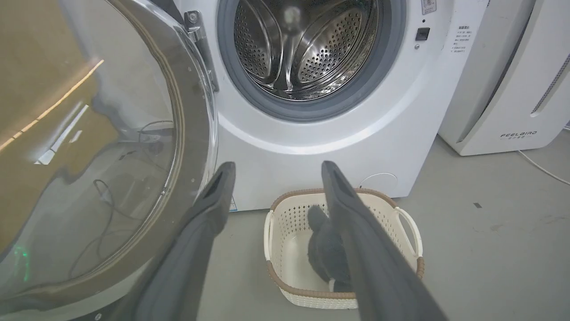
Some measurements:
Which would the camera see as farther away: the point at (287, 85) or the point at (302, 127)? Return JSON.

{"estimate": "point at (287, 85)"}

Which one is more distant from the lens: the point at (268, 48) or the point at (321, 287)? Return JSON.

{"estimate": "point at (268, 48)"}

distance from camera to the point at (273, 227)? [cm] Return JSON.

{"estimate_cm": 49.8}

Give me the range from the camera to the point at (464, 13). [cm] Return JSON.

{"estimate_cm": 35.5}

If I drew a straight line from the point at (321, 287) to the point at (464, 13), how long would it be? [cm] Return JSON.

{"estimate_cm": 60.9}

